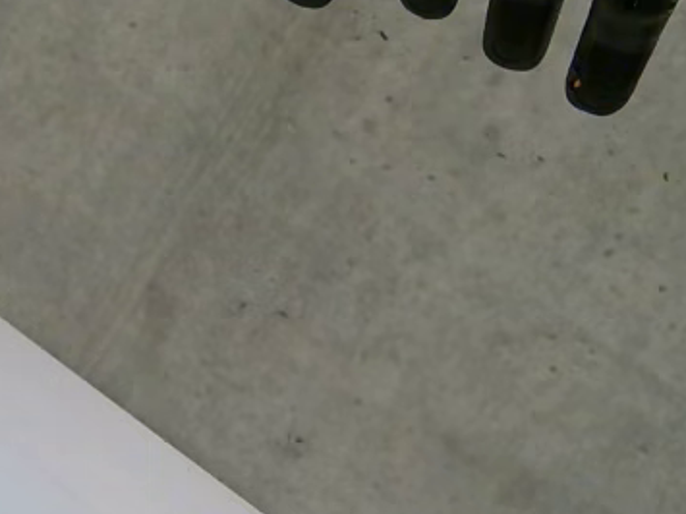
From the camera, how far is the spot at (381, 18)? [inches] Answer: That's 26.8in.
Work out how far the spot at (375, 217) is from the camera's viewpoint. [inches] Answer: Approximately 27.0in.
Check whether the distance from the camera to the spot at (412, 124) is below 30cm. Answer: no
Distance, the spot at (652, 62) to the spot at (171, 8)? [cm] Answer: I'd say 42.5cm.
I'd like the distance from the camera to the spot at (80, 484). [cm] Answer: Approximately 55.9cm.
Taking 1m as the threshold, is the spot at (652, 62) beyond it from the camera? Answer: no
